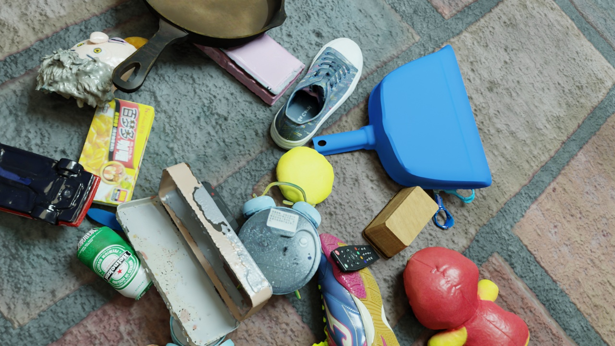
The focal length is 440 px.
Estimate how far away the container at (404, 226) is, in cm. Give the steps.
Opposite edges: (426, 193), (376, 249)
True size ≈ 11.8 cm
Apparent size = √((426 − 376)² + (249 − 193)²) = 75 px
Depth = focal length × true size / apparent size = 440 × 11.8 / 75 = 69.2 cm
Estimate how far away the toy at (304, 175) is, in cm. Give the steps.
Opposite edges: (309, 147), (309, 204)
True size ≈ 8.7 cm
Apparent size = 204 − 147 = 57 px
Depth = focal length × true size / apparent size = 440 × 8.7 / 57 = 67.2 cm
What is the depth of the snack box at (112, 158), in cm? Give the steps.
Opposite edges: (127, 100), (98, 203)
True size ≈ 15.0 cm
Apparent size = √((127 − 98)² + (203 − 100)²) = 107 px
Depth = focal length × true size / apparent size = 440 × 15.0 / 107 = 61.7 cm
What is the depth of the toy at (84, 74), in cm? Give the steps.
Opposite edges: (36, 89), (145, 39)
True size ≈ 16.8 cm
Apparent size = √((145 − 36)² + (89 − 39)²) = 120 px
Depth = focal length × true size / apparent size = 440 × 16.8 / 120 = 61.6 cm
